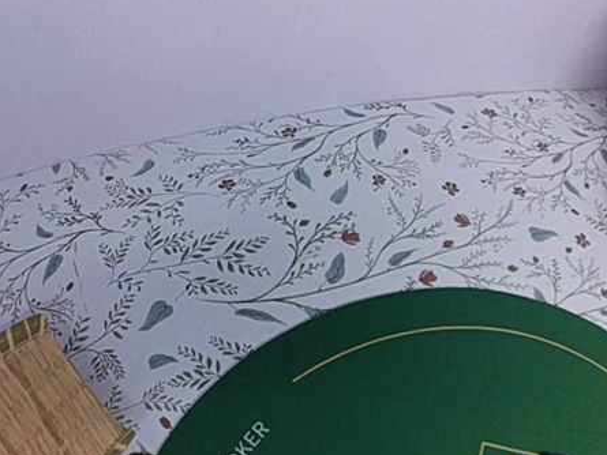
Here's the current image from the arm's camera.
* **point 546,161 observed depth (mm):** 460
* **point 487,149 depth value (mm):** 467
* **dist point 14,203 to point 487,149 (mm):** 504
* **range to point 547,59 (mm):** 505
